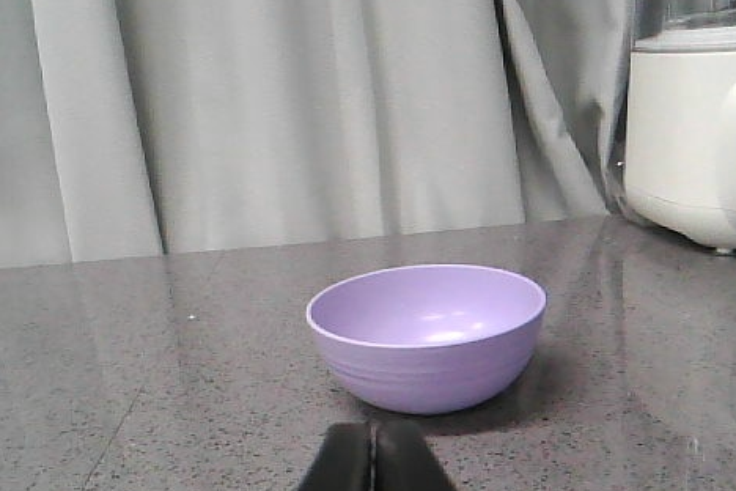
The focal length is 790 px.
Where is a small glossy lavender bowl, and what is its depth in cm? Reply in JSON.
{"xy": [441, 313], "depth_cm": 49.9}
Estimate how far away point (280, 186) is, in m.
0.821
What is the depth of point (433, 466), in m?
0.103
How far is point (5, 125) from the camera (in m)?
0.790
